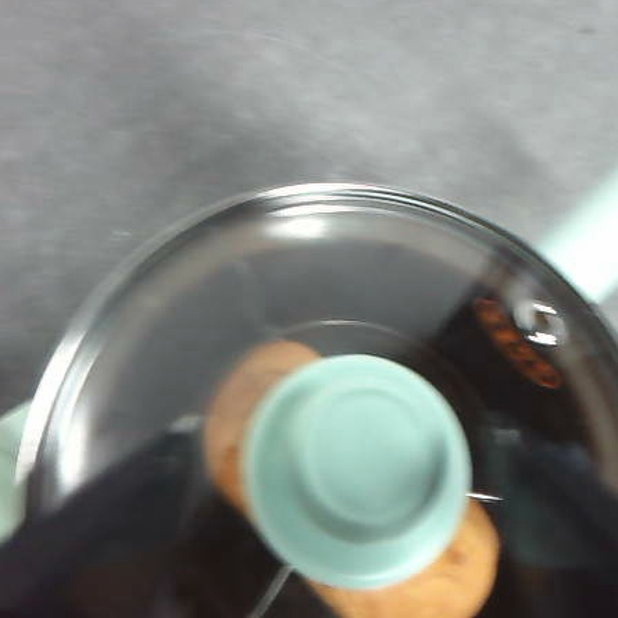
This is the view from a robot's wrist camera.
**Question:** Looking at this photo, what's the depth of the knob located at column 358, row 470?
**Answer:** 11.8 cm

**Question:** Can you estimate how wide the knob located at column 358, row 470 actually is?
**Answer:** 4.8 cm

